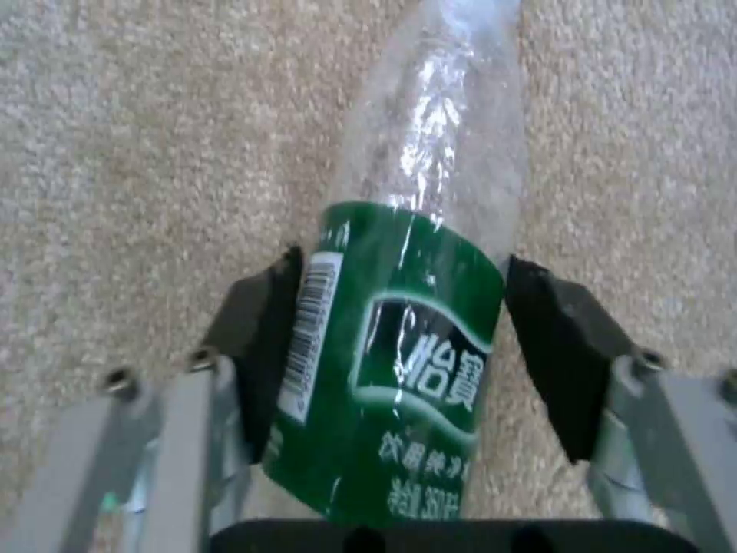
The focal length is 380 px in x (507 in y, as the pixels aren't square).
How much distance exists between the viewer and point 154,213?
0.132m

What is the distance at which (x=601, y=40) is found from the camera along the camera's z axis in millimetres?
163

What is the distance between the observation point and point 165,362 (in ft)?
0.425

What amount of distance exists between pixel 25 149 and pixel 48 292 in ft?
0.125

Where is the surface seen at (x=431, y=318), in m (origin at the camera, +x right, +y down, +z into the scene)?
(0.015, 0.007, 0.092)

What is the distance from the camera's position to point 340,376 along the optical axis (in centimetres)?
9.0

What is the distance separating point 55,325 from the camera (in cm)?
12.6

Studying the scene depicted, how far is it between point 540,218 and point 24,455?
0.644ft

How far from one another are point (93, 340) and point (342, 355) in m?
0.095

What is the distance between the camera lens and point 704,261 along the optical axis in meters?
0.163

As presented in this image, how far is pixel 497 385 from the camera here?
5.75 inches

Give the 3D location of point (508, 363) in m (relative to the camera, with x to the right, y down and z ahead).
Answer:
(0.055, 0.025, 0.147)

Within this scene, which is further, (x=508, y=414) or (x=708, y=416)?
(x=508, y=414)

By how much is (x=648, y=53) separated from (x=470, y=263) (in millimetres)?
138

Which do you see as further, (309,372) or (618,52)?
(618,52)

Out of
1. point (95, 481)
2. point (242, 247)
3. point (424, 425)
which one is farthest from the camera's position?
point (242, 247)

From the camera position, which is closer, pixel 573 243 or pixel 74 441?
pixel 74 441

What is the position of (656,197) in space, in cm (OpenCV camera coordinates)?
(12.5, -2.7, 16.2)

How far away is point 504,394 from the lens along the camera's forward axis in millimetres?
146

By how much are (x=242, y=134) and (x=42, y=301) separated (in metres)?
0.079

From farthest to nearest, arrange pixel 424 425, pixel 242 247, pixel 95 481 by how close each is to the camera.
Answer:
pixel 242 247
pixel 424 425
pixel 95 481

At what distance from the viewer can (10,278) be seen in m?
0.125

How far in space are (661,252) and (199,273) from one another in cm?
18.9
